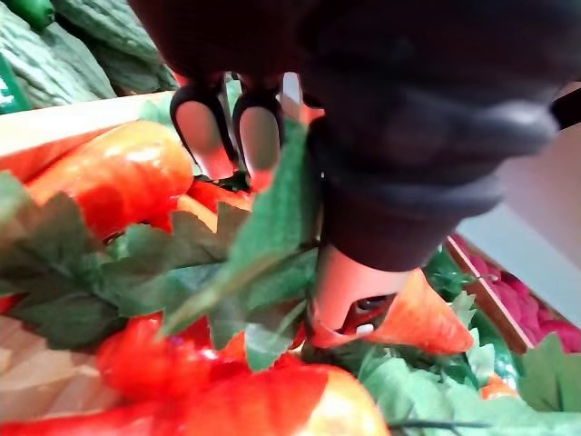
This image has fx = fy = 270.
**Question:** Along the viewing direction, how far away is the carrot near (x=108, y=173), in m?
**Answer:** 0.10 meters

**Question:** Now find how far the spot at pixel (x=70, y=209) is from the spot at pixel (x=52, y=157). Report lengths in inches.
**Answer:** 1 inch

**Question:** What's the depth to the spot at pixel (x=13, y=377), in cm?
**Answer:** 8 centimeters

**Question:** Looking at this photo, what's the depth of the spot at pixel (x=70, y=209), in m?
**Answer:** 0.09 meters

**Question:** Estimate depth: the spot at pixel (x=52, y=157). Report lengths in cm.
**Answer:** 9 centimeters

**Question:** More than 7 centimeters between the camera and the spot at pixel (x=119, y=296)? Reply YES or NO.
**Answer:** YES

